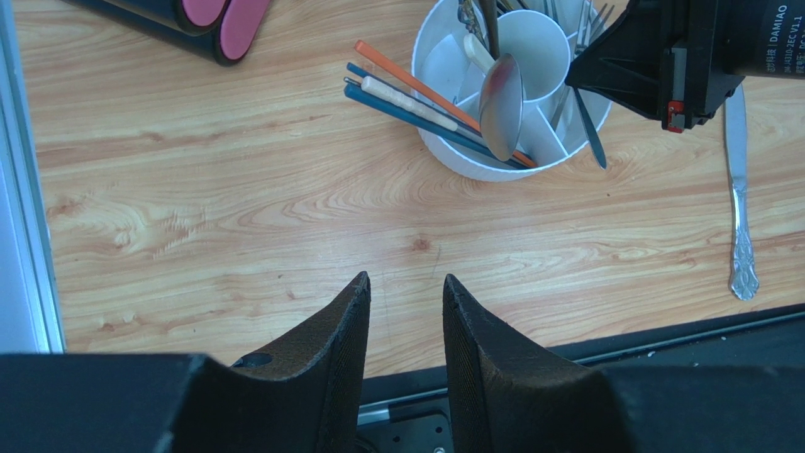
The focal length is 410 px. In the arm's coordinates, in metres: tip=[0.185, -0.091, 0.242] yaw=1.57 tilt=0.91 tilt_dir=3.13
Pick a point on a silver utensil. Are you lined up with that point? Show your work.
Silver utensil: pixel (744, 284)
Spot straight below the gripper: (403, 260)
Offset right in the image ≈ 0.330 m
Offset up in the image ≈ -0.020 m
Image right, in the arm's axes = (cos(yaw), sin(yaw)) = (cos(1.57), sin(1.57)) = (0.001, 1.000)
Image up, in the arm's axes = (-sin(yaw), cos(yaw)) = (-1.000, 0.001)
Move = offset right × image right + offset up × image up = 0.330 × (0.001, 1.000) + (-0.020) × (-1.000, 0.001) = (0.020, 0.330) m
Target = tip + move = (0.185, -0.091) + (0.020, 0.330) = (0.205, 0.239) m
Length of the move = √(0.020² + 0.330²) = 0.331 m
Lined up (within 0.02 m)? 0.331 ≥ 0.02, so no
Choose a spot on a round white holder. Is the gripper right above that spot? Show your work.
Round white holder: pixel (443, 68)
Spot straight below the gripper: (403, 260)
Offset right in the image ≈ 0.030 m
Offset up in the image ≈ 0.159 m
Image right, in the arm's axes = (cos(yaw), sin(yaw)) = (cos(1.57), sin(1.57)) = (0.001, 1.000)
Image up, in the arm's axes = (-sin(yaw), cos(yaw)) = (-1.000, 0.001)
Move = offset right × image right + offset up × image up = 0.030 × (0.001, 1.000) + 0.159 × (-1.000, 0.001) = (-0.159, 0.030) m
Target = tip + move = (0.185, -0.091) + (-0.159, 0.030) = (0.026, -0.061) m
Length of the move = √((-0.159)² + 0.030²) = 0.162 m
Lined up (within 0.02 m)? 0.162 ≥ 0.02, so no
